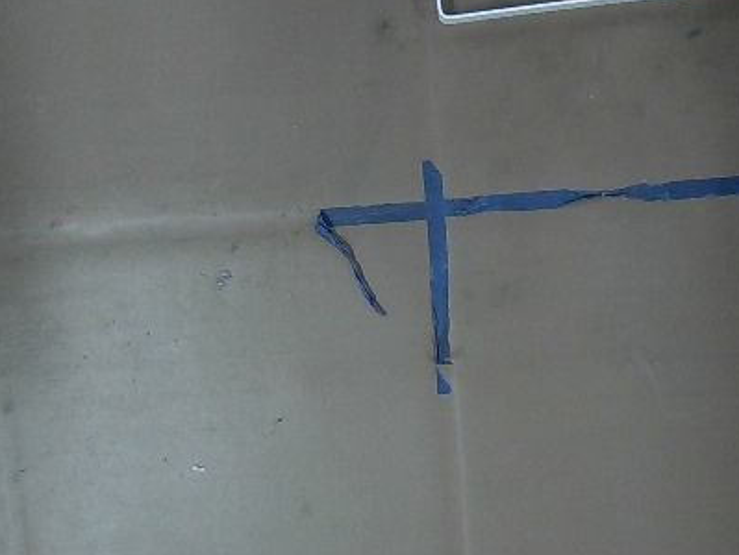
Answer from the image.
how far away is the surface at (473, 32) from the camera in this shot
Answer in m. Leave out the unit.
0.454
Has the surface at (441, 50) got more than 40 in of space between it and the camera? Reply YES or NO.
NO
